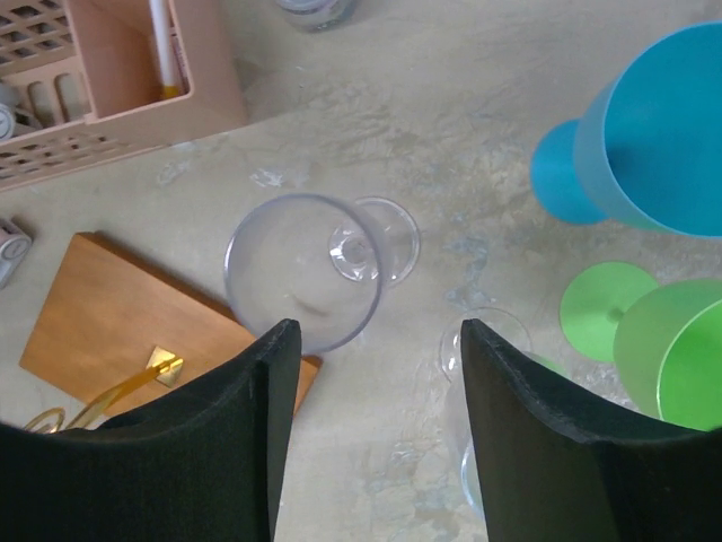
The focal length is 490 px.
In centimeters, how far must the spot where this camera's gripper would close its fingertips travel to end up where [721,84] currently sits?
19.4

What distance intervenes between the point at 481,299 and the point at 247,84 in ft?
0.777

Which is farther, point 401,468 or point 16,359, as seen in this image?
point 16,359

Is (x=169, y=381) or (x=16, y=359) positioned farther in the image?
(x=16, y=359)

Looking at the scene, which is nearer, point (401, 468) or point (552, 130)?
point (552, 130)

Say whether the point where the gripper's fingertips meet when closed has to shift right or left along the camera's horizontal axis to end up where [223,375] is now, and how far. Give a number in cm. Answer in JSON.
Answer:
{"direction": "left", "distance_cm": 3.4}

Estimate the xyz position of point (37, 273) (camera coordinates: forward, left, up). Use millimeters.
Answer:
(410, 263, -2)

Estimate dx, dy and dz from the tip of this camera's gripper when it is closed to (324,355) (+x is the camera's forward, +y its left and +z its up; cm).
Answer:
(23.4, 3.4, -4.8)

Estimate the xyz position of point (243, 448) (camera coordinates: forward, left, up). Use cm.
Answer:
(8.7, 2.1, -3.1)

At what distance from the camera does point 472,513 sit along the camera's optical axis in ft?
1.248

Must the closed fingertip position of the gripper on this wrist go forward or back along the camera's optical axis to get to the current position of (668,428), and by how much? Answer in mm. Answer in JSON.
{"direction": "back", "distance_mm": 83}

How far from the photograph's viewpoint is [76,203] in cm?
39.9

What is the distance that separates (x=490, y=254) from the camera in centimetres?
35.9

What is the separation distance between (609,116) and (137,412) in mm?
269

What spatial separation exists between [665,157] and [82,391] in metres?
0.438

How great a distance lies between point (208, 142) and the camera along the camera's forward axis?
38.0 centimetres

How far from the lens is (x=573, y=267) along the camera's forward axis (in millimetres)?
352

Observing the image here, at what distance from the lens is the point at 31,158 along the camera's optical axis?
34.5 centimetres

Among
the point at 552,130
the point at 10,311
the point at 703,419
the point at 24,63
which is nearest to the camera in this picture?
the point at 703,419

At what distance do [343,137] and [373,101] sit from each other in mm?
34

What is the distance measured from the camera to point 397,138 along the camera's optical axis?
14.17 inches

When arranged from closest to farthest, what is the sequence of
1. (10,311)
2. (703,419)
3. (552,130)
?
(703,419)
(552,130)
(10,311)

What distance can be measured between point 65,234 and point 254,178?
0.535 feet

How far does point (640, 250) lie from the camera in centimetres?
34.3

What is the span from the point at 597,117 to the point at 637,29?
0.643 feet

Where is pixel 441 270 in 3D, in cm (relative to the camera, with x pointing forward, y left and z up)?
(36.5, -6.1, 0.0)

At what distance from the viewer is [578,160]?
0.760 ft
